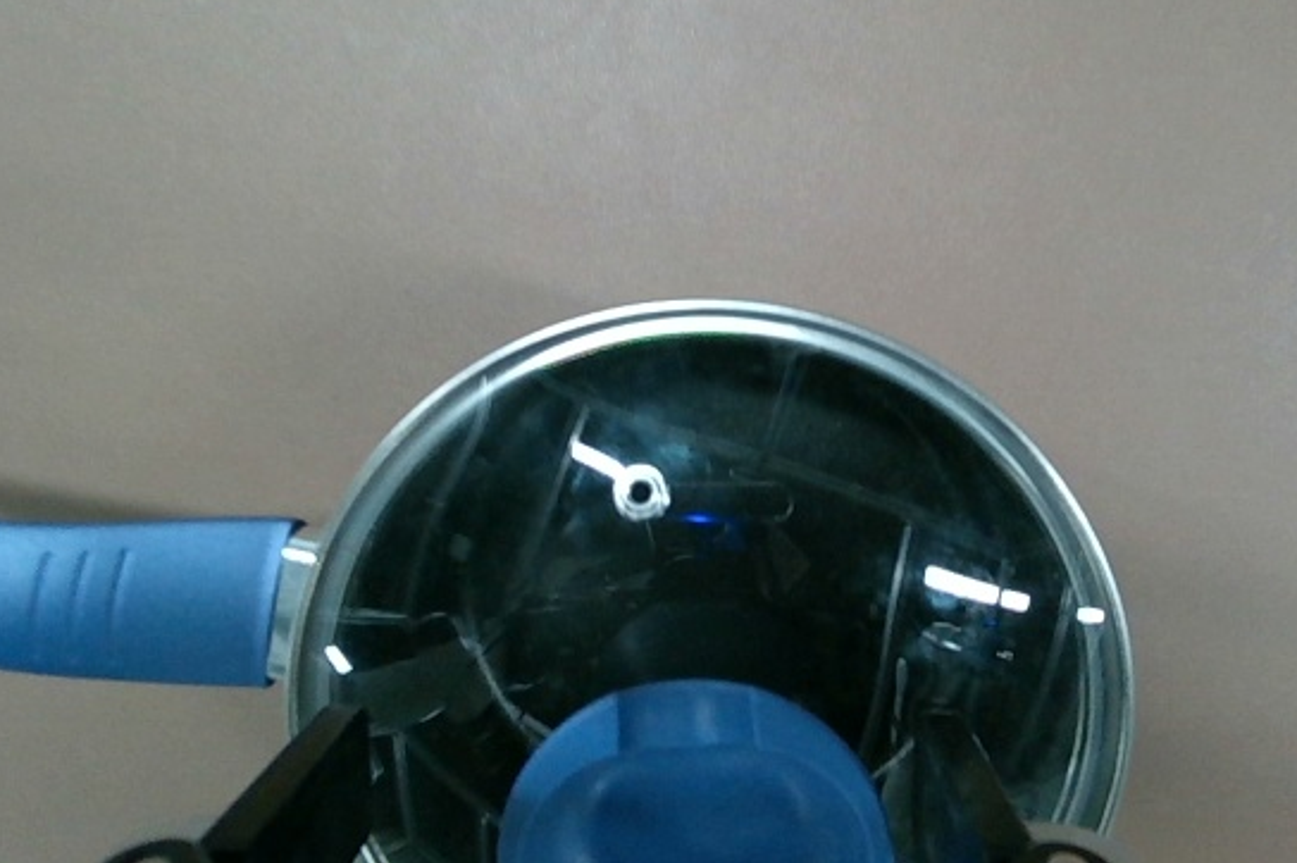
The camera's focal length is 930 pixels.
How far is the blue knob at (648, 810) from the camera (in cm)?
14.1
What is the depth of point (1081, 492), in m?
0.268
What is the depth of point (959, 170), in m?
0.260
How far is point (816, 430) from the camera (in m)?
0.179
